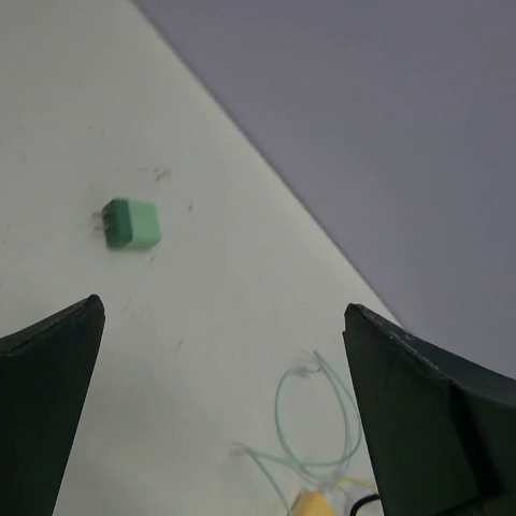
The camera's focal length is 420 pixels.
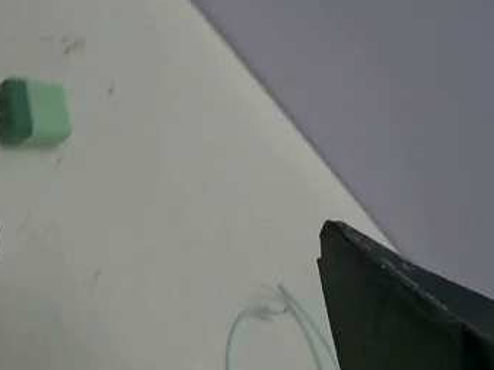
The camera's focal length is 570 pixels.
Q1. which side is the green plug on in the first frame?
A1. Left

